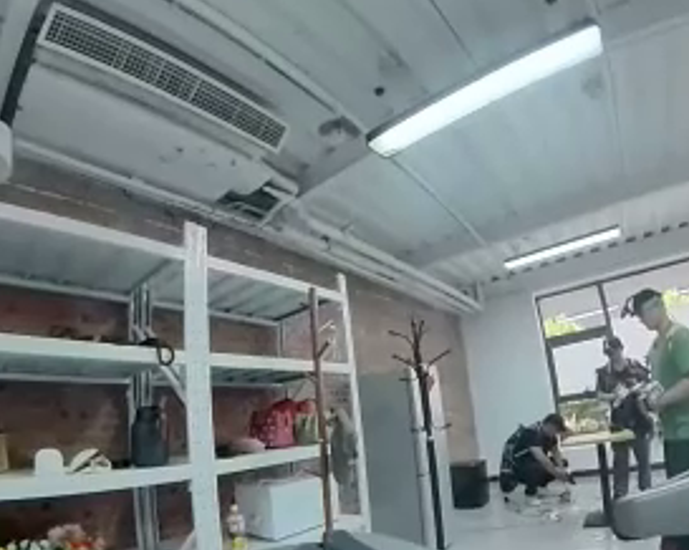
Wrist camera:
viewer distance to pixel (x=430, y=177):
315 centimetres
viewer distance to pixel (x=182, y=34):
167 centimetres
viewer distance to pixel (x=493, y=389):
525 centimetres
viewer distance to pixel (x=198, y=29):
167 centimetres
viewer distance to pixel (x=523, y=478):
370 centimetres
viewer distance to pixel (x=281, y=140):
209 centimetres
